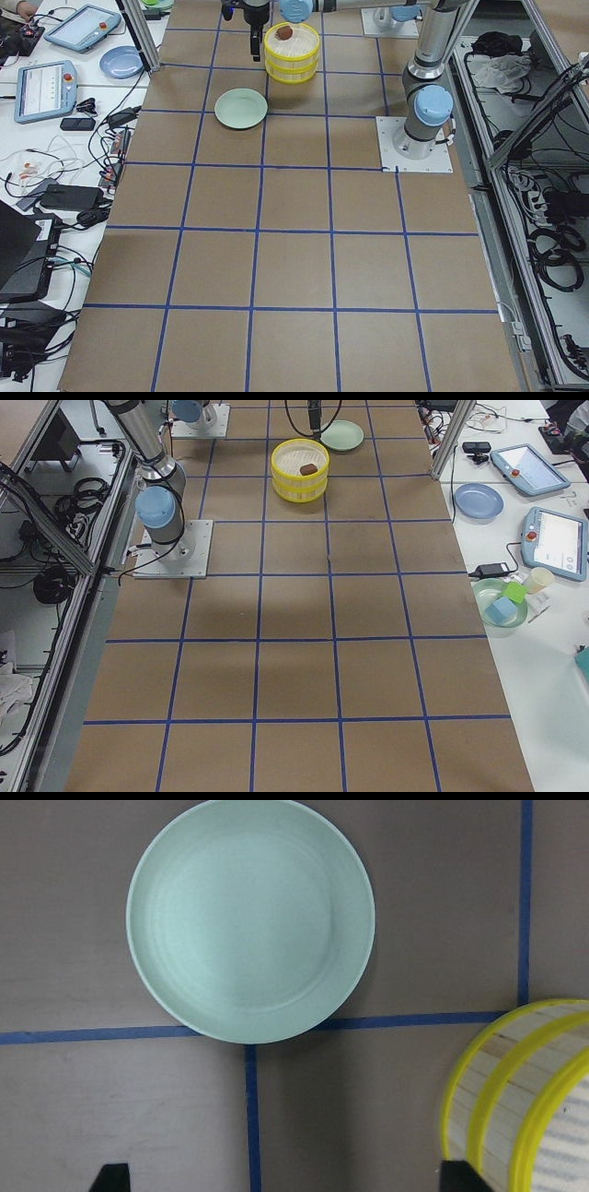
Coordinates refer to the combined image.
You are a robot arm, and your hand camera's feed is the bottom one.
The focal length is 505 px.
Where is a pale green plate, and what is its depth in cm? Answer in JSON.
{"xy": [250, 917], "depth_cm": 42.8}
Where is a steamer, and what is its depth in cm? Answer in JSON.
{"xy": [519, 1111], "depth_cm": 35.0}
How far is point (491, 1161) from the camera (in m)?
0.366
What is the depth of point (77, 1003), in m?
0.436
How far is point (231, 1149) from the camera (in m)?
0.453
